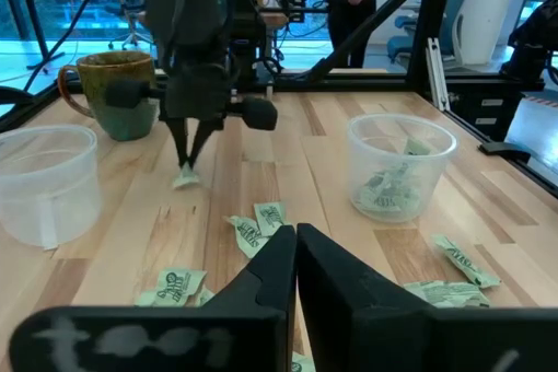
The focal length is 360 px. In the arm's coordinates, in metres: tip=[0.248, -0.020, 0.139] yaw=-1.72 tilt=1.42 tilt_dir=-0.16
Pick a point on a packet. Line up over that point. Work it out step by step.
Packet: pixel (185, 179)
Going straight down, the gripper lands: below the image
Error right in the image: about -0.107 m
Error up in the image: about 0.298 m
Image right, in the arm's axes = (cos(yaw), sin(yaw)) = (cos(-1.72), sin(-1.72)) = (-0.149, -0.989)
Image up, in the arm's axes = (-sin(yaw), cos(yaw)) = (0.989, -0.149)
Move = error right * image right + error up * image up = -0.107 * (-0.149, -0.989) + 0.298 * (0.989, -0.149) = (0.311, 0.061) m
Goal = tip + move = (0.248, -0.020) + (0.311, 0.061) = (0.559, 0.041) m
Length of the move = sqrt(0.311^2 + 0.061^2) = 0.317 m
Lined up before the move (within 0.02 m)? 0.317 >= 0.02, so no
